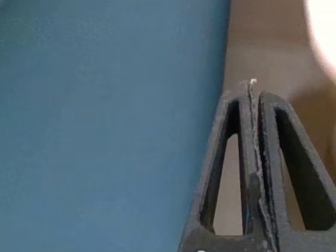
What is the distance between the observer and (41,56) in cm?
87.6

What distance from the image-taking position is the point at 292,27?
66.58 inches

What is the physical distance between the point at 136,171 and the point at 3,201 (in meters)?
0.18

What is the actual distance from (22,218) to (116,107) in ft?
0.79

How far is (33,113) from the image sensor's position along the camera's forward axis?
76.7 cm

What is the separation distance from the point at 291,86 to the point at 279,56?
0.17 m

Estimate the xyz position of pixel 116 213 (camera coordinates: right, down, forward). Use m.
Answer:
(-0.068, 0.119, 0.632)

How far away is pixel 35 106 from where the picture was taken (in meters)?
0.78

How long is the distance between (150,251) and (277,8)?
128.1 cm

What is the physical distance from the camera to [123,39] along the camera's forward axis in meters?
0.91

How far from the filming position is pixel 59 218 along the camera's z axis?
24.68 inches

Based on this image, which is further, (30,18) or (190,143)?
(30,18)

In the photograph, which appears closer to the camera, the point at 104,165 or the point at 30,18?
the point at 104,165

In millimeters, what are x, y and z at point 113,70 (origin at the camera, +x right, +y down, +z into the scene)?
(-96, -102, 846)

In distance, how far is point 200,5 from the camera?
1.01 metres

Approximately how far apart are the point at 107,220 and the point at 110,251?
0.153 ft

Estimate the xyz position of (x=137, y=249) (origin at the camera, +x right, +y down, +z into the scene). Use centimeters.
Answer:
(-3.7, 15.9, 59.6)

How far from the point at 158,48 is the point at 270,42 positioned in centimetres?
95.8

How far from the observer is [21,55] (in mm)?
880

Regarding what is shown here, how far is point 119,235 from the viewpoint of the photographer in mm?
608
